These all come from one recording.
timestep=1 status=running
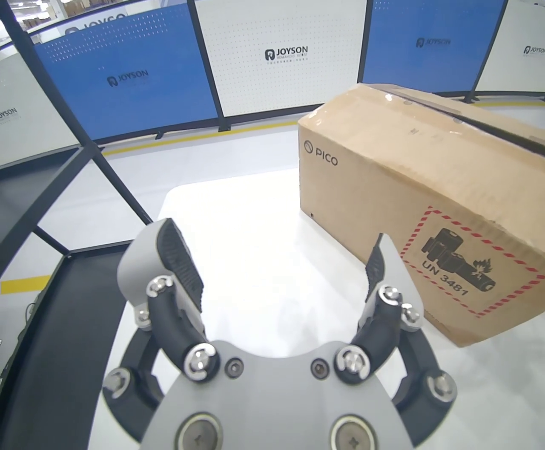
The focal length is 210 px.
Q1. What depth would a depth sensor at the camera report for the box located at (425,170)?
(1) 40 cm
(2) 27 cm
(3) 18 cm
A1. (3)

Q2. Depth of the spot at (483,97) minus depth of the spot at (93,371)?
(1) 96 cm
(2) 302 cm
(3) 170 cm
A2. (3)

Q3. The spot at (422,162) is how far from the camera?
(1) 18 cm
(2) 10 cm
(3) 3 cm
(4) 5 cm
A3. (1)

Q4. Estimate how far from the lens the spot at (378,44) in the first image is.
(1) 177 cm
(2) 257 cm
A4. (1)

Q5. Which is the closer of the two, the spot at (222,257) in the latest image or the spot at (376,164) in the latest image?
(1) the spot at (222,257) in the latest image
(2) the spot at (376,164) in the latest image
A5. (2)

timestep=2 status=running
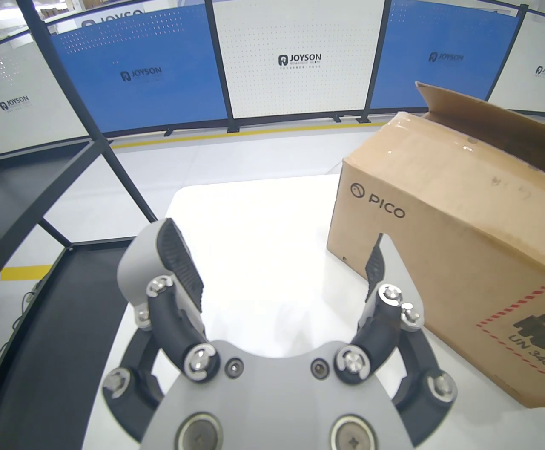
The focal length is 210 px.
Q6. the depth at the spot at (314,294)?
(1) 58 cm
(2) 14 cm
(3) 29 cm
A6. (3)

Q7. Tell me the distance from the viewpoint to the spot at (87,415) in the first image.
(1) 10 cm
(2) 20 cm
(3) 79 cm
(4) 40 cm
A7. (4)

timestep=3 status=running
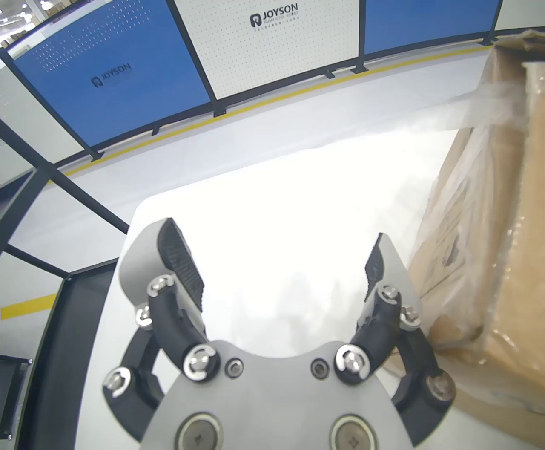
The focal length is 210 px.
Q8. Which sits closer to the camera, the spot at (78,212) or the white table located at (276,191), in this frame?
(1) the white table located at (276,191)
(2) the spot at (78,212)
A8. (1)

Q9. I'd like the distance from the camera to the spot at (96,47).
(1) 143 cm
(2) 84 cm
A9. (1)

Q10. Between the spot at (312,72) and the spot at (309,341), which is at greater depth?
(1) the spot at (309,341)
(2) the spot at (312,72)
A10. (2)

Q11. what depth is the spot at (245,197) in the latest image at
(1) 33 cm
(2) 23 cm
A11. (1)

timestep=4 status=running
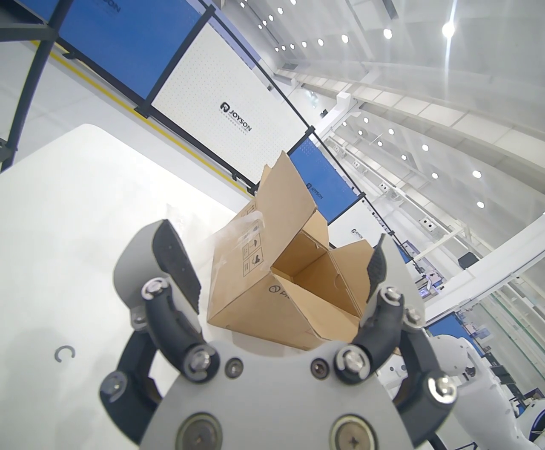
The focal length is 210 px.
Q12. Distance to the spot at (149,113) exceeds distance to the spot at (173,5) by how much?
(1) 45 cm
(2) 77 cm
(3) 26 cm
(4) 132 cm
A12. (1)

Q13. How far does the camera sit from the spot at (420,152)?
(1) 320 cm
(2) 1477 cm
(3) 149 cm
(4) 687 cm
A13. (4)

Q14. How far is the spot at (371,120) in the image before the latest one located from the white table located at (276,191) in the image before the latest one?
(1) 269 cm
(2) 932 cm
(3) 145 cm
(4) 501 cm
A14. (3)

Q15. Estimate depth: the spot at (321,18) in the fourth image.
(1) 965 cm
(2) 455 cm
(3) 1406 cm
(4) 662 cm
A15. (4)

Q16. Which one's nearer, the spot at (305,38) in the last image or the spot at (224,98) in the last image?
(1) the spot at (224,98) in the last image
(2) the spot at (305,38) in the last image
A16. (1)

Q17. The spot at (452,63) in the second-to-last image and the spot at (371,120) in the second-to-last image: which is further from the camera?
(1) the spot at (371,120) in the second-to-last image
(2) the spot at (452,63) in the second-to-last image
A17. (2)

